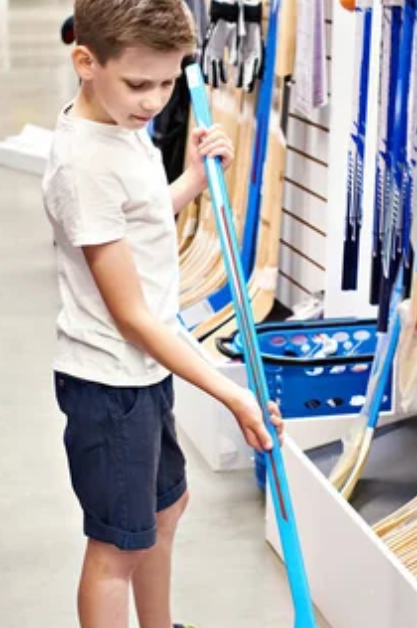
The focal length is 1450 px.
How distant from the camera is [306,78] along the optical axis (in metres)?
4.35

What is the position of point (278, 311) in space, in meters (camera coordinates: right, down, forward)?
(0.25, -0.01, 5.08)

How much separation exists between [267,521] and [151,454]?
1118 millimetres

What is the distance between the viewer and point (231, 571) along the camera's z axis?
3.25 m

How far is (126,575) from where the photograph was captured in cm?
242

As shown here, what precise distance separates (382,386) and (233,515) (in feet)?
1.65

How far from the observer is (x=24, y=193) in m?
7.74

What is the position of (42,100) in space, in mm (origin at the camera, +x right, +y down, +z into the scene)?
(-1289, -1661, 11306)

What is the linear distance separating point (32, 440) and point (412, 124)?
1.44m

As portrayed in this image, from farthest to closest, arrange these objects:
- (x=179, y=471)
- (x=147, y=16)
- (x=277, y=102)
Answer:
(x=277, y=102) → (x=179, y=471) → (x=147, y=16)

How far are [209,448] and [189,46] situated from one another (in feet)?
6.11

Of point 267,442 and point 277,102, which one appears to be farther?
point 277,102

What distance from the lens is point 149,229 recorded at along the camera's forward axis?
2.24m

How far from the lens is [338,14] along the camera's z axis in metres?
4.03

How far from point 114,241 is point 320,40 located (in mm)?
2279

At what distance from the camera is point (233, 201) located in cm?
494

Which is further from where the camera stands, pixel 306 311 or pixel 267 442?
pixel 306 311

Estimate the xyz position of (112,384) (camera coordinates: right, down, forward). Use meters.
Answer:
(-0.15, 0.11, 2.26)

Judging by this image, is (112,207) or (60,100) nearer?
(112,207)

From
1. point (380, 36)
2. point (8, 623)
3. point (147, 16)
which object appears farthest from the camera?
point (380, 36)

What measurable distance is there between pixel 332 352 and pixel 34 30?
47.2ft

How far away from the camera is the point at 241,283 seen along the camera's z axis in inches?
89.5

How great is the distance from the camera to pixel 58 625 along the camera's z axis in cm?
300
